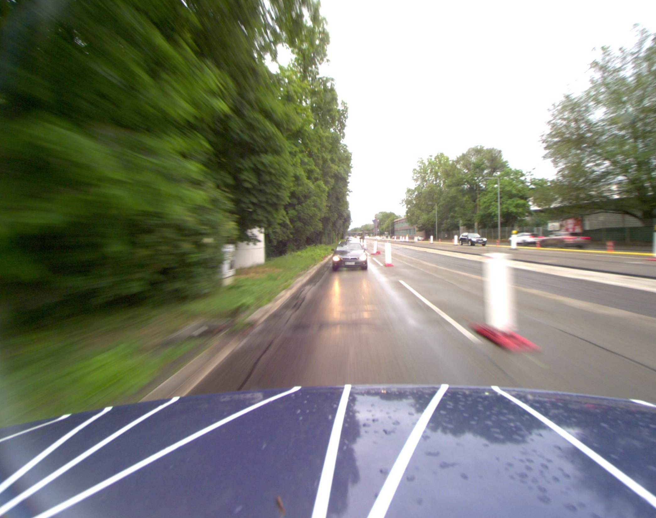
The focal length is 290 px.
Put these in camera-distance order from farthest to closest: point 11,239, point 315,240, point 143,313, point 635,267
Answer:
point 315,240 > point 635,267 > point 143,313 > point 11,239

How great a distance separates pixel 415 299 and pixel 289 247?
21271mm

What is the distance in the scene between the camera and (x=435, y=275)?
1273 centimetres

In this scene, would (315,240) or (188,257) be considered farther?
(315,240)

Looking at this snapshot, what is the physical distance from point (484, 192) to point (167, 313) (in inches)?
2633

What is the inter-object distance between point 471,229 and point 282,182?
2628 inches

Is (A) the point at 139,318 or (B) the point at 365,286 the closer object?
(A) the point at 139,318

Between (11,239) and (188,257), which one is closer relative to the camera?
(11,239)

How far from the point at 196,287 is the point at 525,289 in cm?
947

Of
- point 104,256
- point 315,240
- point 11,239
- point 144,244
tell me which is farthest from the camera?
point 315,240

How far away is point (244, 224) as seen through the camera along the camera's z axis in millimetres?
13382

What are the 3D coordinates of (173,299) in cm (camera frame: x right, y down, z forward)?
(-357, 92, 709)

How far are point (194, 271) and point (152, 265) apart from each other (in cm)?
83

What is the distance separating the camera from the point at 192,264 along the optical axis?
6334 mm

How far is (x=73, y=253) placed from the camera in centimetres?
537

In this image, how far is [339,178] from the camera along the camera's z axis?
45.5 m

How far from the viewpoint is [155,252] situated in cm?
559

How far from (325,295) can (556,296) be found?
659 centimetres

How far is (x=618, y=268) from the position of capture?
11.0 m

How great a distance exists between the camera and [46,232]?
4.82 metres

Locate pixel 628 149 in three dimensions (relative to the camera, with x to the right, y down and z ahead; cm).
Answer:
(2300, -829, 1975)

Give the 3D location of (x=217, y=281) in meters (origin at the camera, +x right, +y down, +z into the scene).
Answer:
(-2.83, 0.56, 7.73)

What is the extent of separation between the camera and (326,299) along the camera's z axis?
827 cm
